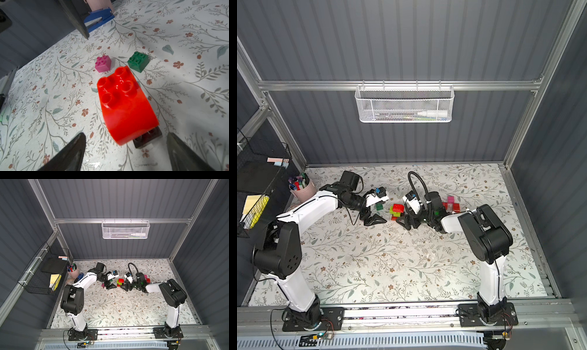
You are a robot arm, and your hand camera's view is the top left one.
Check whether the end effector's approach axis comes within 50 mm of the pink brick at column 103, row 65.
No.
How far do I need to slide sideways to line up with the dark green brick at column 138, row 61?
Roughly 20 mm right.
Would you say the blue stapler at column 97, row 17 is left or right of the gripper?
The answer is left.
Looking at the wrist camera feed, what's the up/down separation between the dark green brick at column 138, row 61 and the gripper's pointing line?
That's 40 mm up, gripper frame.
